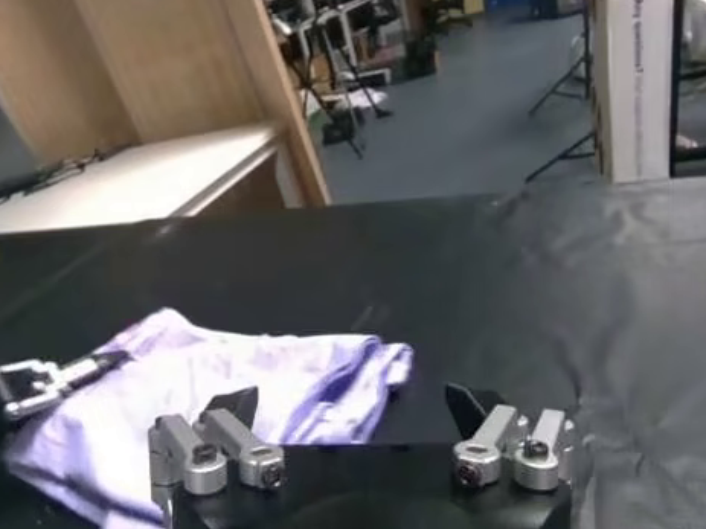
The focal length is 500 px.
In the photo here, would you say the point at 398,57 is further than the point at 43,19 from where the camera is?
Yes

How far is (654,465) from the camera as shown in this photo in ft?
0.949

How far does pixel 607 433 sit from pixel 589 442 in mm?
13

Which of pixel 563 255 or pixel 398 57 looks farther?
pixel 398 57

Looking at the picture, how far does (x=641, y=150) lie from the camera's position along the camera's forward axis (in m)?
1.190

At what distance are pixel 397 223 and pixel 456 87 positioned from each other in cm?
408.2

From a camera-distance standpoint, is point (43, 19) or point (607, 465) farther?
point (43, 19)

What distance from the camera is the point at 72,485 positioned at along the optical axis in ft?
1.110

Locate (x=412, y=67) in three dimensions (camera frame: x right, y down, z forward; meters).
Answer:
(0.600, -2.006, 5.211)

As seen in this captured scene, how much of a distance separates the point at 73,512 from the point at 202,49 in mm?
1568

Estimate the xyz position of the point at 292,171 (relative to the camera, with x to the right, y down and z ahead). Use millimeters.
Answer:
(-176, -265, 1437)

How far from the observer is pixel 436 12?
21.757 ft

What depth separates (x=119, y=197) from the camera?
1.148 m

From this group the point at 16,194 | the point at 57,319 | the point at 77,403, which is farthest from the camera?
the point at 16,194

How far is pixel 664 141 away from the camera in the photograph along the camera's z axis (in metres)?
1.169

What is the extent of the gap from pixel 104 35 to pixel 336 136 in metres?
2.429

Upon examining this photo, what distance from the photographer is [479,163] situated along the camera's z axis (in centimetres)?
283.5

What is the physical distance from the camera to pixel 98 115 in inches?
73.14

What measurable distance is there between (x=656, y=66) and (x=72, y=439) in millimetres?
1250

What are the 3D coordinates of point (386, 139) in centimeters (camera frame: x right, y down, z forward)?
(23.7, -90.1, 367.5)

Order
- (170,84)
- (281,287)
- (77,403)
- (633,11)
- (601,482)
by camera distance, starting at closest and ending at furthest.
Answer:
(601,482), (77,403), (281,287), (633,11), (170,84)

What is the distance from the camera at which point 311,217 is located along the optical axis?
0.724 metres

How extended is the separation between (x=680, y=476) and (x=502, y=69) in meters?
4.621
